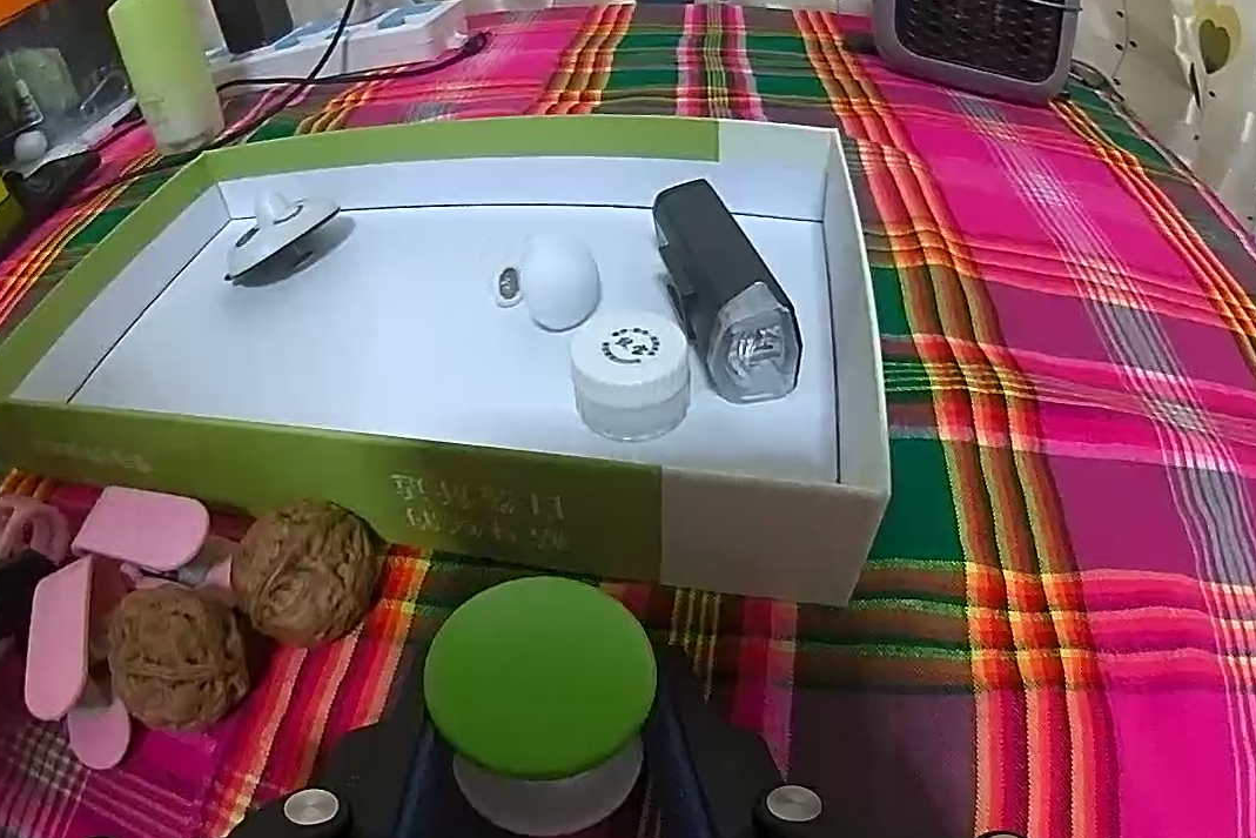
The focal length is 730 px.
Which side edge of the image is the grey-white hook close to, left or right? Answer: Left.
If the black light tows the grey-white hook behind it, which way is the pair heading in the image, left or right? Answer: Right.
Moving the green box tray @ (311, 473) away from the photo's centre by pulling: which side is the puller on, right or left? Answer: Left.
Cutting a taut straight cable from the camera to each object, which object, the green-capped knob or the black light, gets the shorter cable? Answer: The green-capped knob.
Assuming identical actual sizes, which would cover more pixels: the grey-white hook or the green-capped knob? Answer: The green-capped knob.
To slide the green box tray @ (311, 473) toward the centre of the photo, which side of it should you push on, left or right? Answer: Left.
